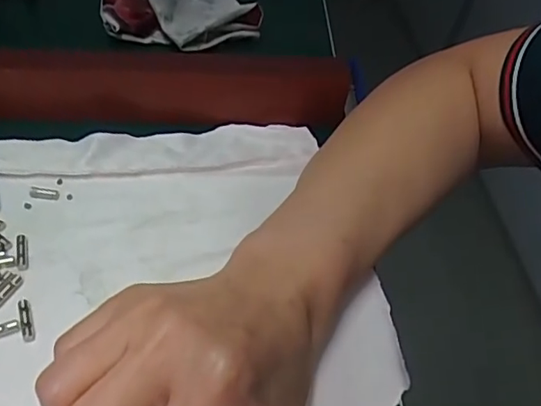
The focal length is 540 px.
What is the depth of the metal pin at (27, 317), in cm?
24.6
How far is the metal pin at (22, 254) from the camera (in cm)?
27.3
